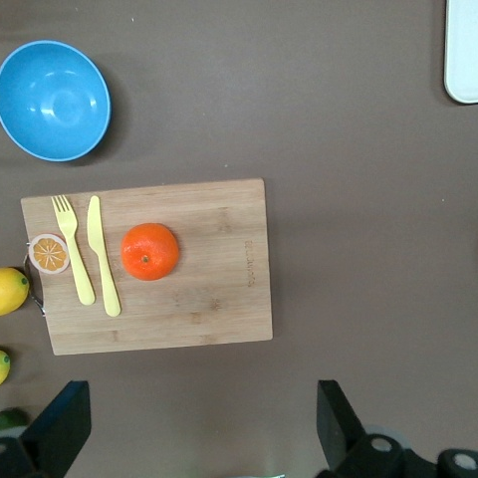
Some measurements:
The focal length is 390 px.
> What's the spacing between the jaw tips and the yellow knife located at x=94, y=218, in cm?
41.3 centimetres.
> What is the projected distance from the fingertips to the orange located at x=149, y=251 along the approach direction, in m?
0.320 metres.
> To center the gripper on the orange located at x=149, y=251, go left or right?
Left.
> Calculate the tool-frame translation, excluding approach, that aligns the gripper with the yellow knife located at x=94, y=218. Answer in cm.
Left by 17.5 centimetres; up by 6.4 centimetres.
